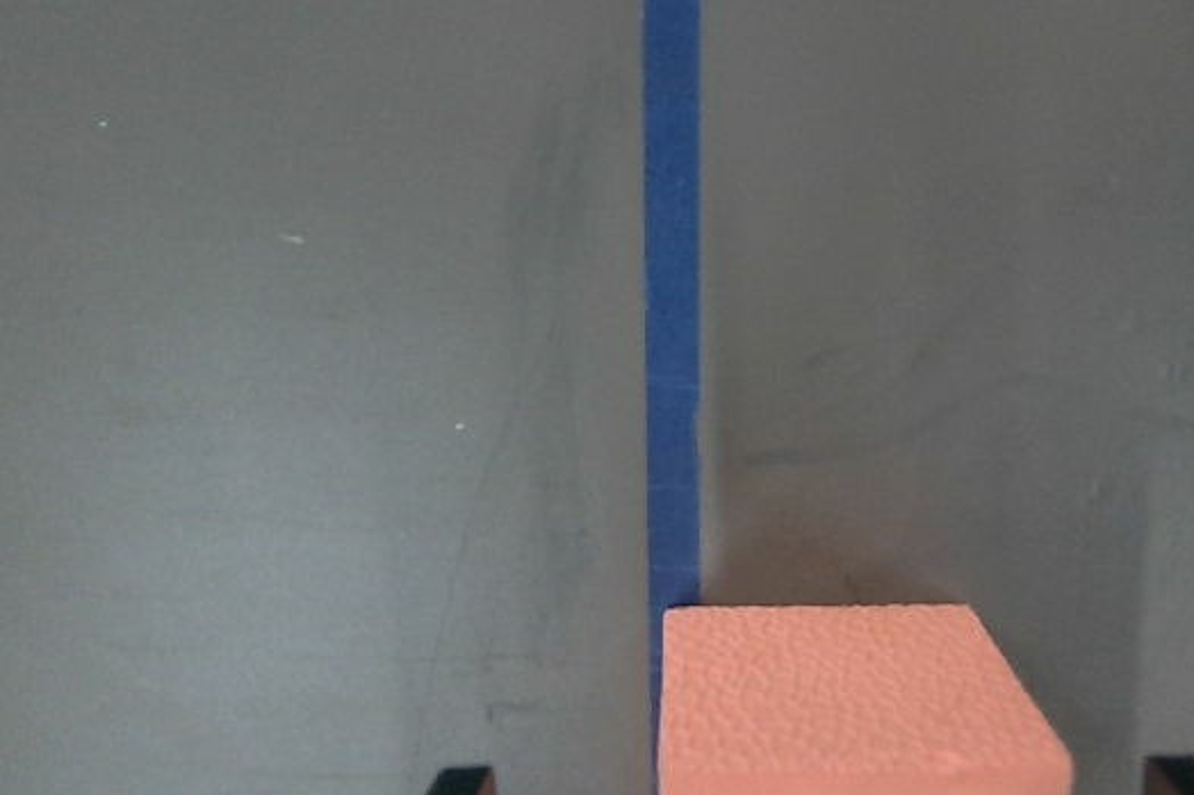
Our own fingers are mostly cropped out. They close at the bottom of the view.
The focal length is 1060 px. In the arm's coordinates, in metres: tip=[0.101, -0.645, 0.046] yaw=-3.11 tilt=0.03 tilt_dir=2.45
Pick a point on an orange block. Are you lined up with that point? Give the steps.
Orange block: pixel (862, 775)
Going straight down, the gripper lands at: (811, 784)
Error right in the image ≈ 0.006 m
Error up in the image ≈ 0.006 m
Image right, in the arm's axes = (cos(yaw), sin(yaw)) = (cos(-3.11), sin(-3.11)) = (-1.000, -0.032)
Image up, in the arm's axes = (-sin(yaw), cos(yaw)) = (0.032, -1.000)
Move = error right * image right + error up * image up = 0.006 * (-1.000, -0.032) + 0.006 * (0.032, -1.000) = (-0.006, -0.006) m
Target = tip + move = (0.101, -0.645) + (-0.006, -0.006) = (0.095, -0.651) m
Length of the move = sqrt((-0.006)^2 + (-0.006)^2) = 0.008 m
Lined up (within 0.02 m)? 0.008 < 0.02, so yes
